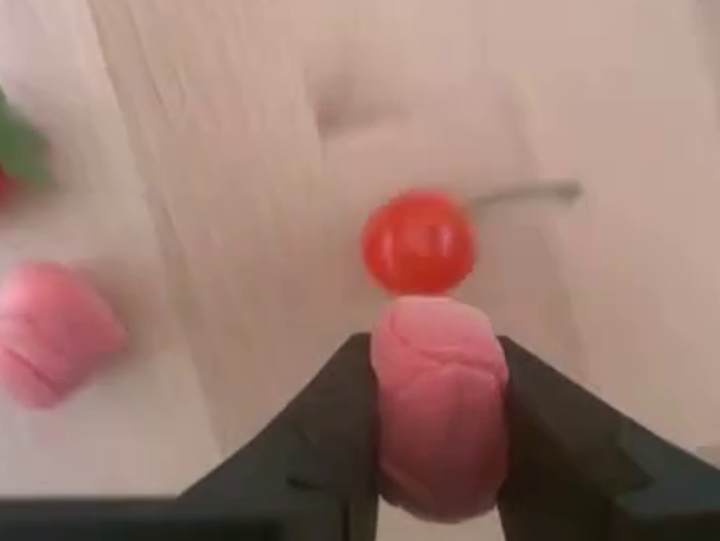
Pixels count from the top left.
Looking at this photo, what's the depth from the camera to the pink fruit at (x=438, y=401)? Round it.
8 cm
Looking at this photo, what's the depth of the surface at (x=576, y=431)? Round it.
7 cm
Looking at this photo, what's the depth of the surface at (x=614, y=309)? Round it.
15 cm
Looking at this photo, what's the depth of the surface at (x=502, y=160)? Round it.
16 cm
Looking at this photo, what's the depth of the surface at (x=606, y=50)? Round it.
15 cm
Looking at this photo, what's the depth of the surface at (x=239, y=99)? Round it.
16 cm
